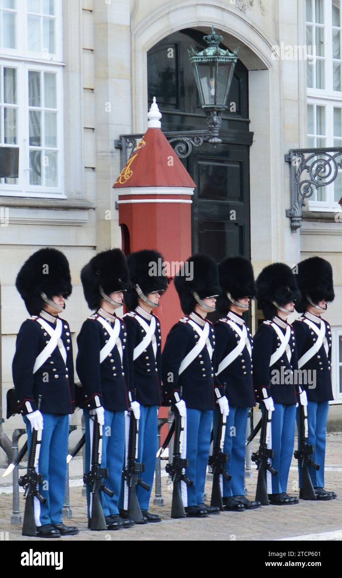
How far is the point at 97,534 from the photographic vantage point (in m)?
13.9

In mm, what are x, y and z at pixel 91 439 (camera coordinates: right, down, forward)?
(-506, 955, 14344)

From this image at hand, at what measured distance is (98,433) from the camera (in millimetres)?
14219

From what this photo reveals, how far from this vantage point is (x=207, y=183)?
24.5 metres

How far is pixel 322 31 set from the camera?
87.8 feet

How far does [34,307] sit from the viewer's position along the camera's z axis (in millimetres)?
14219

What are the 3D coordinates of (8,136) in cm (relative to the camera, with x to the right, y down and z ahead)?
(-149, -140, 2075)

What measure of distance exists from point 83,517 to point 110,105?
708cm

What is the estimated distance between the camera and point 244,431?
634 inches

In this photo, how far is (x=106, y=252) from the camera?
48.9ft

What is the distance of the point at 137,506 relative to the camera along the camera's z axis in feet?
48.5

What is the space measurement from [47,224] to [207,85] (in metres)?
1.98

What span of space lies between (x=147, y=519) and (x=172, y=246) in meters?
4.73

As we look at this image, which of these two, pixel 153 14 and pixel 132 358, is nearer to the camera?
pixel 132 358

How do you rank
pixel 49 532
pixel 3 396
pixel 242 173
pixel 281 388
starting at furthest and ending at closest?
pixel 242 173 > pixel 3 396 > pixel 281 388 > pixel 49 532

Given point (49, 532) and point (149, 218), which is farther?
point (149, 218)

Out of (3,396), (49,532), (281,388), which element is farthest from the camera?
(3,396)

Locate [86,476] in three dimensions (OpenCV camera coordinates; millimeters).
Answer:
(-532, 1183, 14258)

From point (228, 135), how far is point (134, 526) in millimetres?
10669

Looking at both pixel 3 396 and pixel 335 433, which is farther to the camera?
pixel 335 433

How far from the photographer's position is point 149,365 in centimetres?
1509

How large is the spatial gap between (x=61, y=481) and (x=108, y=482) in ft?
1.82

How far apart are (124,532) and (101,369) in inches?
42.2
